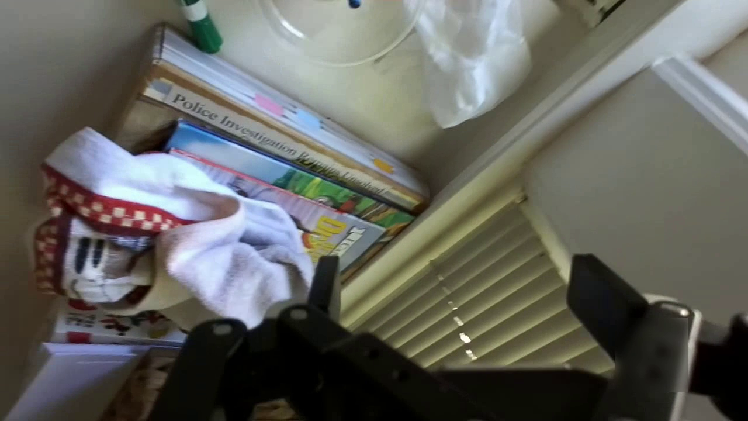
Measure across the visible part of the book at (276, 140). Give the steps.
Real size ~ 29.1 cm
Endpoints: (140, 84), (427, 202)
Size in pixels = sqrt((427 - 140)**2 + (202 - 84)**2) = 310 px
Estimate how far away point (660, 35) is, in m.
0.343
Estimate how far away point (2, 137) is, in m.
0.352
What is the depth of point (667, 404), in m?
0.075
